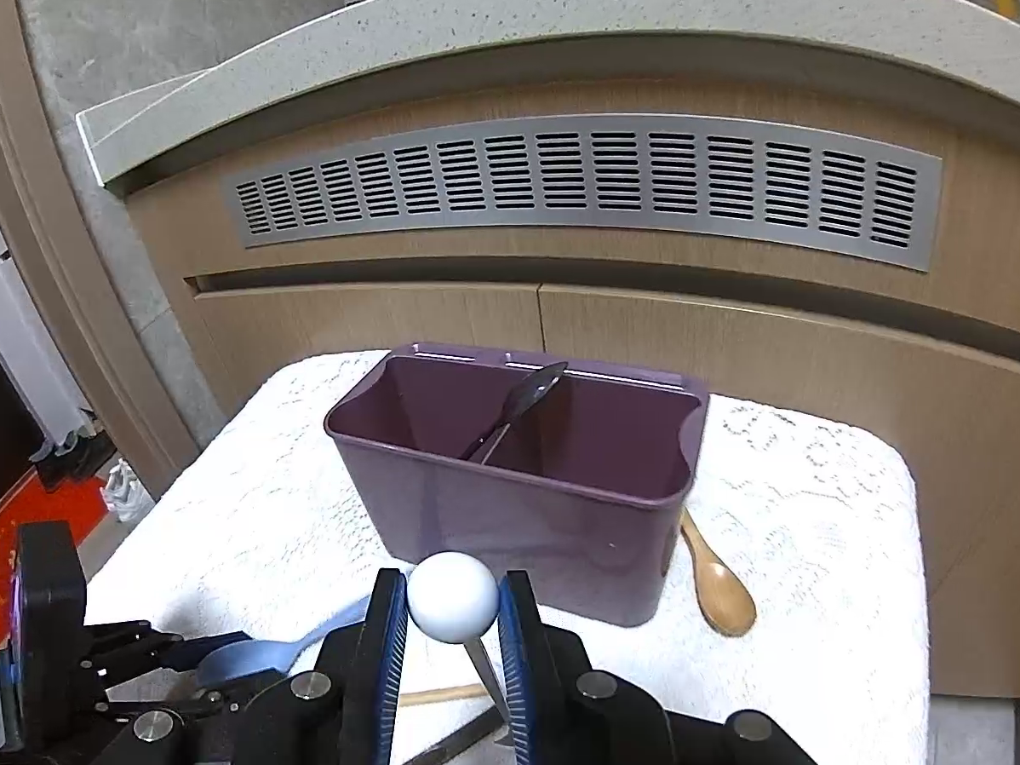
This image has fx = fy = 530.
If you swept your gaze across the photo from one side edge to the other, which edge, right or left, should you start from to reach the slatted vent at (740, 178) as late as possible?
Left.
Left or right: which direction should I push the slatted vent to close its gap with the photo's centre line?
Left.
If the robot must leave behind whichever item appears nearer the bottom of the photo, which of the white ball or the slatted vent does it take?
The slatted vent.
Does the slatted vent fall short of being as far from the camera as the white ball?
No.
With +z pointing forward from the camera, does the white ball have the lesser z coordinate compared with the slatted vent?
Yes.
